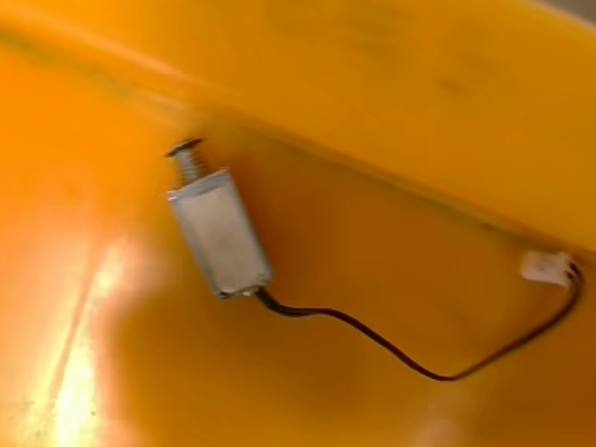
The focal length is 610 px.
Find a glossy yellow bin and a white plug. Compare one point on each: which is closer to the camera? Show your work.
Glossy yellow bin: pixel (80, 5), depth ~ 4.4 cm
White plug: pixel (535, 265), depth ~ 11.7 cm
Depths: 4.4 < 11.7
Closer to the camera: glossy yellow bin
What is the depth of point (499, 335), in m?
0.121
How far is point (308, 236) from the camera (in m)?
0.115
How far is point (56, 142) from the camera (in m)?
0.111
